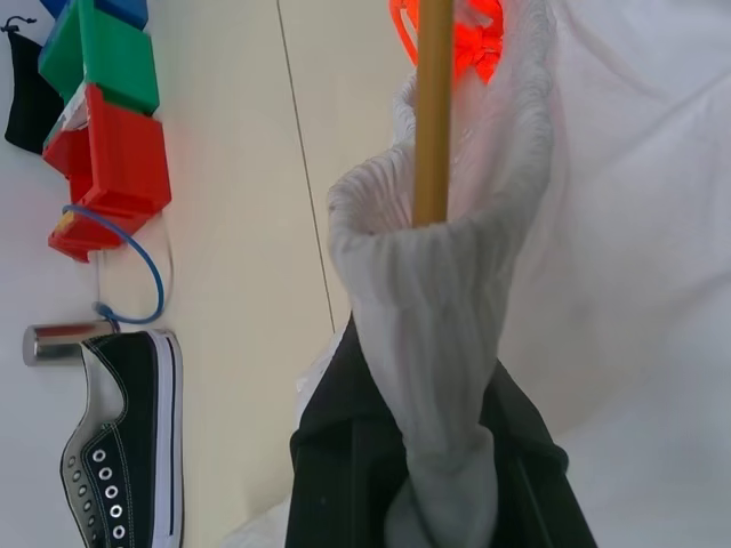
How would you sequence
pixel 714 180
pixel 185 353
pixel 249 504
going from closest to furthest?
1. pixel 714 180
2. pixel 249 504
3. pixel 185 353

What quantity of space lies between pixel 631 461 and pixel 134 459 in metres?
0.40

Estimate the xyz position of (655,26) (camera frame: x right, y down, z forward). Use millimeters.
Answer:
(118, -102, 180)

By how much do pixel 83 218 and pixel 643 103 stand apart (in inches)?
18.43

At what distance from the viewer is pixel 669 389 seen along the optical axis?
176 millimetres

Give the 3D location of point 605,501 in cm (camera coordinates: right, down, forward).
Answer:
(10.3, 9.6, 18.9)

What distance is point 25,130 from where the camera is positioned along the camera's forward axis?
55.2 centimetres

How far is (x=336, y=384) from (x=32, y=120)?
672mm

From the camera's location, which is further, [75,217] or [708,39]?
[75,217]

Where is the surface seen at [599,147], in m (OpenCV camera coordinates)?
(0.101, -0.056, 0.192)

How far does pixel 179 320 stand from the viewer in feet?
1.46

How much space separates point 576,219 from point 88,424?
0.44 m

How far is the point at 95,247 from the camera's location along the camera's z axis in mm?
507

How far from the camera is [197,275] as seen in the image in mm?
429

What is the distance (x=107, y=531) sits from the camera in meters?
0.40

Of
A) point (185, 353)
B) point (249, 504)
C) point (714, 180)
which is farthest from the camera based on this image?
point (185, 353)

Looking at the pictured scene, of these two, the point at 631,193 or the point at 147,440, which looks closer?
the point at 631,193

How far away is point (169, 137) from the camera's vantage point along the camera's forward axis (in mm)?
485

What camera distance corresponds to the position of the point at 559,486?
61mm

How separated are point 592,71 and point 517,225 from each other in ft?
0.53

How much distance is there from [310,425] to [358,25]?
305mm

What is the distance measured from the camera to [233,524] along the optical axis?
14.22 inches
